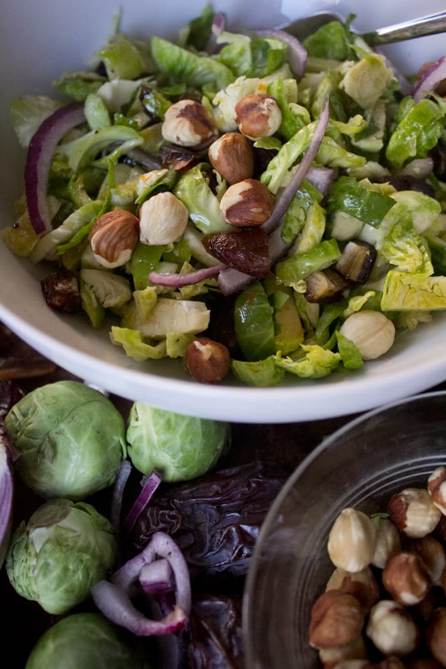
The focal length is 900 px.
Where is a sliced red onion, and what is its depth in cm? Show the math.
Location: (280, 208)
Endpoints: (229, 293), (328, 101)
Apparent span = sqrt((328 - 229)^2 + (293 - 101)^2) = 216 px
Physical span ≈ 5.5 cm
Distance from the camera = focal length * physical span / apparent span = 900 * 5.5 / 216 = 22.9 cm
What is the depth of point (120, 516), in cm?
24.9
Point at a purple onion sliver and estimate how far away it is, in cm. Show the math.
Location: (43, 162)
Endpoints: (34, 230), (61, 107)
Apparent span = sqrt((61 - 34)^2 + (230 - 107)^2) = 126 px
Physical span ≈ 3.4 cm
Distance from the camera = focal length * physical span / apparent span = 900 * 3.4 / 126 = 24.3 cm
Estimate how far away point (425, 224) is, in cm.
23.1
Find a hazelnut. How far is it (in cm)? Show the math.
Location: (352, 541)
Endpoints: (349, 571), (355, 509)
Apparent span = sqrt((355 - 349)^2 + (571 - 509)^2) = 62 px
Physical span ≈ 1.5 cm
Distance from the camera = focal length * physical span / apparent span = 900 * 1.5 / 62 = 21.8 cm
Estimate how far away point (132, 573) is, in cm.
23.1
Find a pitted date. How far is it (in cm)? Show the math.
Location: (214, 517)
Endpoints: (138, 549), (288, 476)
Apparent span = sqrt((288 - 138)^2 + (549 - 476)^2) = 167 px
Physical span ≈ 4.4 cm
Distance from the camera = focal length * physical span / apparent span = 900 * 4.4 / 167 = 23.7 cm
